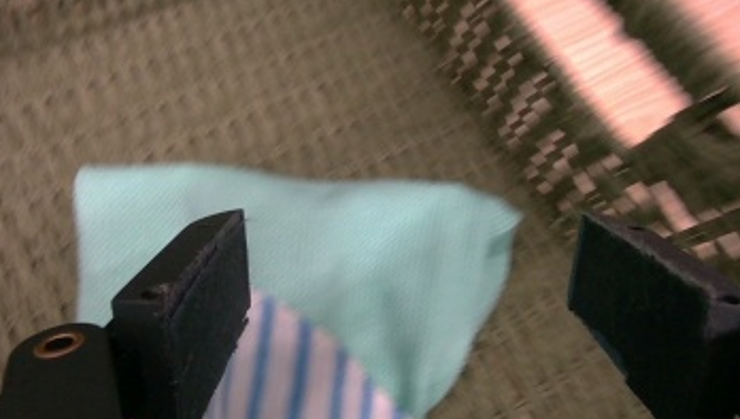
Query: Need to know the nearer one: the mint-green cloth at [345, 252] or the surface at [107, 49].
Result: The mint-green cloth at [345, 252]
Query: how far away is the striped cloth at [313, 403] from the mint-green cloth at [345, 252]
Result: 6 cm
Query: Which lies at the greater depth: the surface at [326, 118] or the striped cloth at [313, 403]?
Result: The surface at [326, 118]
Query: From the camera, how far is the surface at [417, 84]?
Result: 24 cm
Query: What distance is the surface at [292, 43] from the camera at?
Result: 25 cm
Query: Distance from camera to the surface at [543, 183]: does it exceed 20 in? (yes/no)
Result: No
